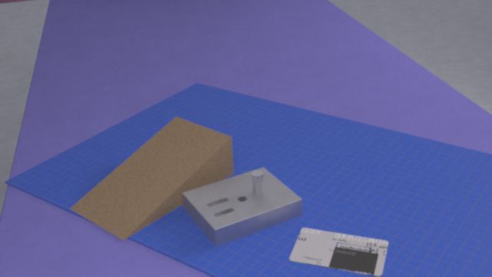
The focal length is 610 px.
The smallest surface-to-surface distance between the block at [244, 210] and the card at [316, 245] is 20 mm.
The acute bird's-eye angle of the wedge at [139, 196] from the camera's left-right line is 49°.
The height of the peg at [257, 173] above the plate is 24 mm.
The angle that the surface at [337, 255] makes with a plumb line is 90°.
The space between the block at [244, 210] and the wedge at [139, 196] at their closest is 6 mm.
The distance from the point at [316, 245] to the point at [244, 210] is 80 mm.
